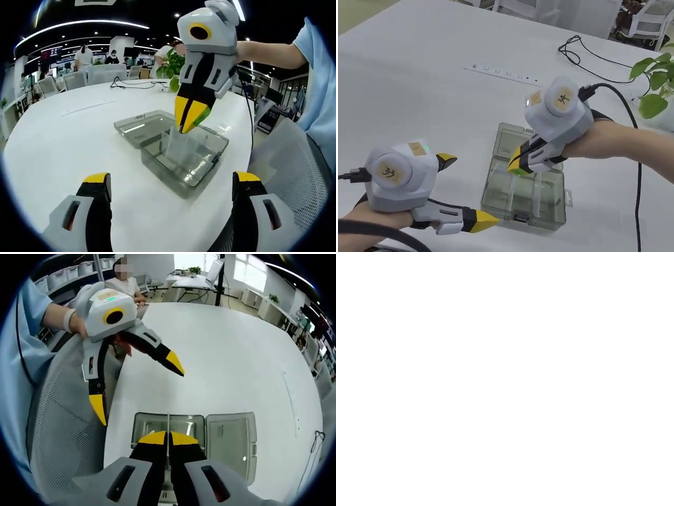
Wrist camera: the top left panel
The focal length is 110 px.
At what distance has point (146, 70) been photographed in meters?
3.939

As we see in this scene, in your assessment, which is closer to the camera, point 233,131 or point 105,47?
point 233,131

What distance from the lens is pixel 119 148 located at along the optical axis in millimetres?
223

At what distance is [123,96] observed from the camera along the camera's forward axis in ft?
1.774

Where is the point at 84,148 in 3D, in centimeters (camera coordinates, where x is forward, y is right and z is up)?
(19.5, -19.8, -5.3)

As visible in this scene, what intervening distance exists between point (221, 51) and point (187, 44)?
0.162 feet

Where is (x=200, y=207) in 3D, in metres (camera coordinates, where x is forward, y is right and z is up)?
(0.133, 0.046, -0.128)

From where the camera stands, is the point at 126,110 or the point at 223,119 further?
the point at 223,119

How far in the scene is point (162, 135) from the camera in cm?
21.5

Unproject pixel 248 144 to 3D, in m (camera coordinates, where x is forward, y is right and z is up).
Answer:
(0.309, 0.267, -0.064)

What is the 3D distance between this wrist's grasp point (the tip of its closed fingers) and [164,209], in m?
0.066

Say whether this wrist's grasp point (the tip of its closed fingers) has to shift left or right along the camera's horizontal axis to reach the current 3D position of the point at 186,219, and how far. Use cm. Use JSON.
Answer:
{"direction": "right", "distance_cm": 1.9}

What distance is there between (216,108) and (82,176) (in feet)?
2.093

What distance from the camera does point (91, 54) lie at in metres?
1.400

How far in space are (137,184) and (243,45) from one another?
1.028 ft

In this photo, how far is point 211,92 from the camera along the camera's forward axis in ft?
0.415

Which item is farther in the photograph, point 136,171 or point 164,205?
point 136,171

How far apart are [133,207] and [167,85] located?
946 mm

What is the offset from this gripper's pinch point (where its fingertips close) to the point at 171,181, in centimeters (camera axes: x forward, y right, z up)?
(5.8, -0.1, -3.8)

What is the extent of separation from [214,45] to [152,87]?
29.21 inches

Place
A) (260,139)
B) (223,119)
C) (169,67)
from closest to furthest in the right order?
(223,119)
(169,67)
(260,139)

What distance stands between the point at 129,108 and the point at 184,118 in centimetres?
33.1

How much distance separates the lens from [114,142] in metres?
0.235

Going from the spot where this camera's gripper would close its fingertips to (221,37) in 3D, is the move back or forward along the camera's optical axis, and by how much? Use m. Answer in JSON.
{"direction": "back", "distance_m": 0.026}

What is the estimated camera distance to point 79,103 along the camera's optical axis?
40.5 centimetres

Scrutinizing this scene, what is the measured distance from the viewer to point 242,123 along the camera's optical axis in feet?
1.498

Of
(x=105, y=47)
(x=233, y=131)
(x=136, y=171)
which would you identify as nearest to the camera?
(x=136, y=171)
